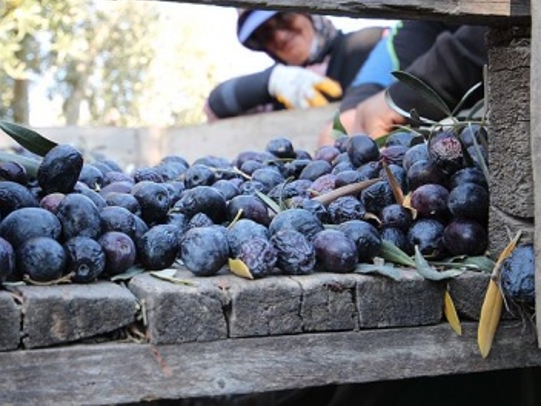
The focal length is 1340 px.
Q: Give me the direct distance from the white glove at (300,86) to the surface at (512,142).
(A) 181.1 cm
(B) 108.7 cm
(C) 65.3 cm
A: (B)
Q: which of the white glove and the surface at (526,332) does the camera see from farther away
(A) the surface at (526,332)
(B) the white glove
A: (B)
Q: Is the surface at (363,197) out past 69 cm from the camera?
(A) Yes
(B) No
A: (A)
